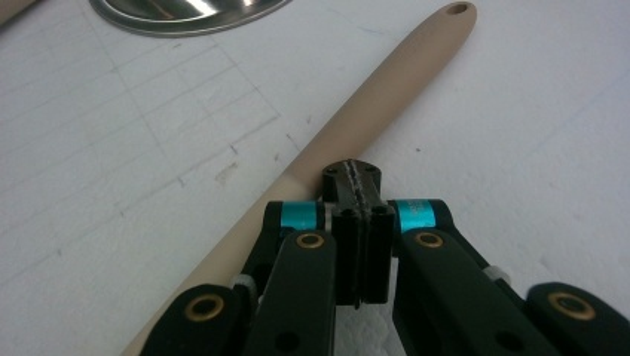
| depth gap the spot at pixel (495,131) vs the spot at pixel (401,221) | 4.8 cm |
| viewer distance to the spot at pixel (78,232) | 11.8 cm |
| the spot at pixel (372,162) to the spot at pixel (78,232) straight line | 11.1 cm |
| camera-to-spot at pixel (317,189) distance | 9.8 cm |
